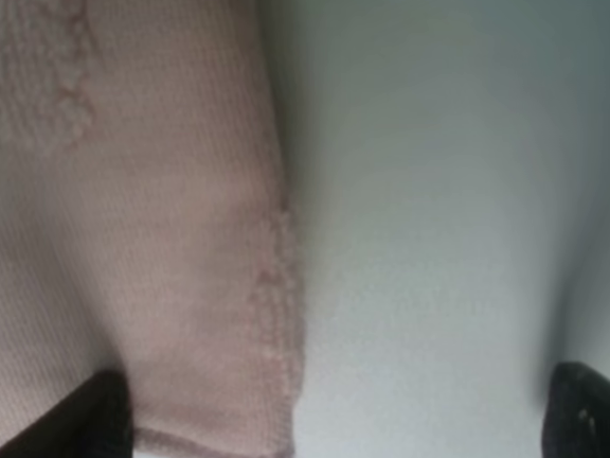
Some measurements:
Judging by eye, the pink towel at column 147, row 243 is 11 centimeters from the camera.
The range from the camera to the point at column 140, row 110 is 10 centimeters.
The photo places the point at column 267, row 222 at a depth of 11 centimeters.
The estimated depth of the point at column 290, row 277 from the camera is 11 centimeters.
